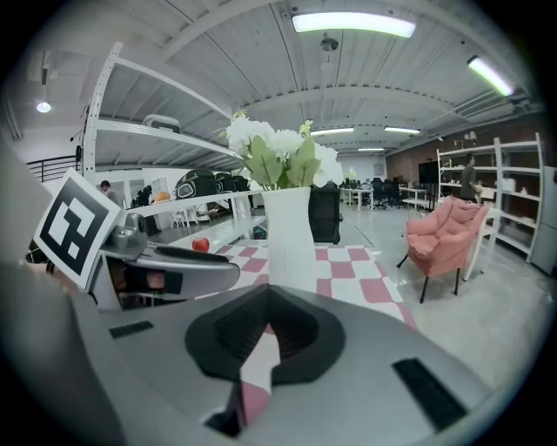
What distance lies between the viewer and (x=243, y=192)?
1407 mm

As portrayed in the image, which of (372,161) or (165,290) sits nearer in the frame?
(165,290)

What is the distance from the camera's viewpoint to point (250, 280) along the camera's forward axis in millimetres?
360

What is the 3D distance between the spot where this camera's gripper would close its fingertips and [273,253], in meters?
0.100

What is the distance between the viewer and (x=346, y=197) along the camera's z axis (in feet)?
17.051

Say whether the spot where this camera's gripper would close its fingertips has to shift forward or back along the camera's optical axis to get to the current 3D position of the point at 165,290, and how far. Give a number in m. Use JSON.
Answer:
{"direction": "back", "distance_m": 0.023}

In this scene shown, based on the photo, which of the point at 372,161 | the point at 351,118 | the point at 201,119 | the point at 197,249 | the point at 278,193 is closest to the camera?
the point at 278,193

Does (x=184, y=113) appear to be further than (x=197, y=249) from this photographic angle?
Yes

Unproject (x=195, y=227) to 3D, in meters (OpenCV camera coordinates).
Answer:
(-2.316, 0.169, 3.705)

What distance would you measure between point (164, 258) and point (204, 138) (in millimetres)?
2000

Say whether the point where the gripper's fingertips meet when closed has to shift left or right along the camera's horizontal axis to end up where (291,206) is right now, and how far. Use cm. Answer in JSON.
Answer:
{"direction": "right", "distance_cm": 3.4}

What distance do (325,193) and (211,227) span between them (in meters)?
1.446

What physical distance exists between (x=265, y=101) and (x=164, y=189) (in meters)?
4.320

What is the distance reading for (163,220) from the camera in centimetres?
378.6

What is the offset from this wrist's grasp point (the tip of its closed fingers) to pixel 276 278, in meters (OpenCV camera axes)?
(0.016, 0.041, 0.103)

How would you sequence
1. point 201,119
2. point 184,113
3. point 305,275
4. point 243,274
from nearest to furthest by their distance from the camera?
1. point 305,275
2. point 243,274
3. point 184,113
4. point 201,119

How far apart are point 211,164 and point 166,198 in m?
1.012

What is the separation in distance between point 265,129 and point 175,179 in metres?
5.191

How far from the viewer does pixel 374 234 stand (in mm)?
2165

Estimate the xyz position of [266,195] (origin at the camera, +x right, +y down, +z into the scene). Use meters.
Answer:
(-0.006, -0.039, 0.188)

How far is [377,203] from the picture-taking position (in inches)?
175.07

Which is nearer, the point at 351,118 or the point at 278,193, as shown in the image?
the point at 278,193

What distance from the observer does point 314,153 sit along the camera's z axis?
141 mm

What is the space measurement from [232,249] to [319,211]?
99.7cm

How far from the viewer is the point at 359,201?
4080mm

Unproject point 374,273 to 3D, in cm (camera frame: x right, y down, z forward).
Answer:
(28.3, 13.9, 29.1)

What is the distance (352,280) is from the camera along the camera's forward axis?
291 millimetres
